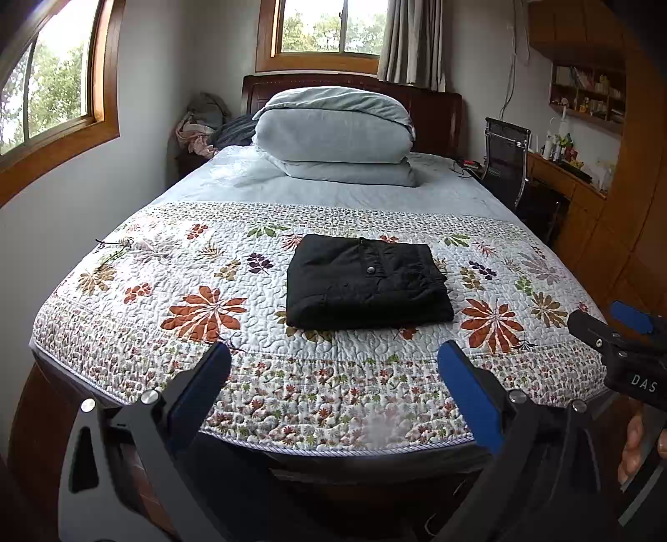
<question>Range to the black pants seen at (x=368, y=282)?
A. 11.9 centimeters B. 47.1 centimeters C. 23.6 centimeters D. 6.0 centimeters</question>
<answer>B. 47.1 centimeters</answer>
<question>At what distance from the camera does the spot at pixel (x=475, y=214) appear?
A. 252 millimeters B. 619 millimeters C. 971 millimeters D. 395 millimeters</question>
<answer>C. 971 millimeters</answer>
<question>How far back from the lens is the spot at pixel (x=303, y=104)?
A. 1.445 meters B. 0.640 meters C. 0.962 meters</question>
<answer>C. 0.962 meters</answer>
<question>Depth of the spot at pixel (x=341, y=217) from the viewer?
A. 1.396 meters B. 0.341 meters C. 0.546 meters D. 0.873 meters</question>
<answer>D. 0.873 meters</answer>
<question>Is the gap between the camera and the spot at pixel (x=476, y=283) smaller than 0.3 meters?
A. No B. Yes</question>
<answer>A. No</answer>
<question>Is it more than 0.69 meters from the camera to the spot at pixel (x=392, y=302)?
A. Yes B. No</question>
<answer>B. No</answer>
